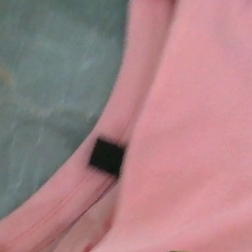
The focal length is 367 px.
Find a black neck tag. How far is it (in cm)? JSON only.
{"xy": [107, 156], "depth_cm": 17.3}
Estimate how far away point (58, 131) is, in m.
0.176
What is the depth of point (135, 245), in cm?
17.5
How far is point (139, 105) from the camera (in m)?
0.174
